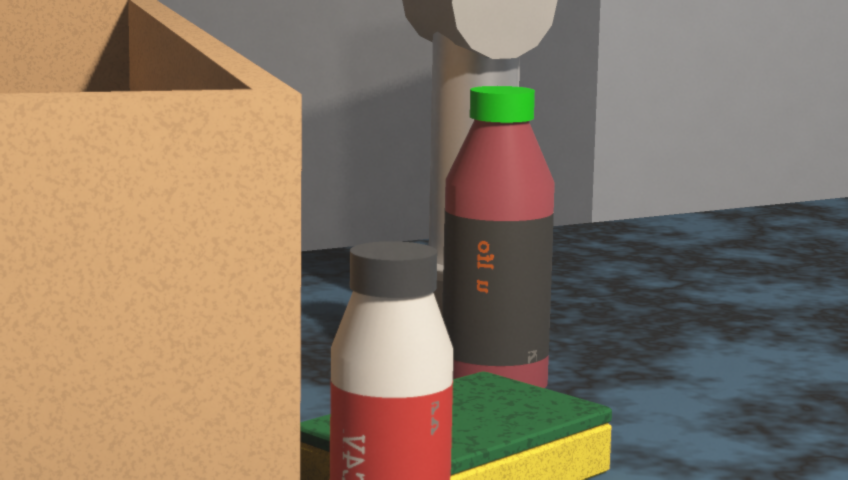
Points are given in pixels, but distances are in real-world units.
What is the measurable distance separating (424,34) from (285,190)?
374mm

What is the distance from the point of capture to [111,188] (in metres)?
0.569

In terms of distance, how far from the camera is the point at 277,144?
1.904ft

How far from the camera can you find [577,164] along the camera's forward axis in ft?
7.183

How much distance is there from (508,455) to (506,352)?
0.488ft

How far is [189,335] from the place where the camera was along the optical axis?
58.6cm

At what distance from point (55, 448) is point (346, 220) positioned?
3.236 meters

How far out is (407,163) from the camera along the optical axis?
370.6 centimetres

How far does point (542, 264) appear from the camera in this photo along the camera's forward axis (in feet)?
2.715

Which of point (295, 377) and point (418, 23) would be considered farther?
point (418, 23)

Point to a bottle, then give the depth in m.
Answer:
(391, 370), 0.598 m

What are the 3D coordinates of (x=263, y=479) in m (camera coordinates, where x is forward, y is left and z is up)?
(0.603, 0.054, -0.081)

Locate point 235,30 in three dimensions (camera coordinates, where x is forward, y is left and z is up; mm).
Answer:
(3890, 413, 459)

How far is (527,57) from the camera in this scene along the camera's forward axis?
226.8 cm

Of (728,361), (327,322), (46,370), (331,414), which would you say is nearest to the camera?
(46,370)

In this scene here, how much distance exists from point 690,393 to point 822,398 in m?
0.062

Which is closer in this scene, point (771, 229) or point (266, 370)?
point (266, 370)

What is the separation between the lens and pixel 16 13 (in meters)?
0.925
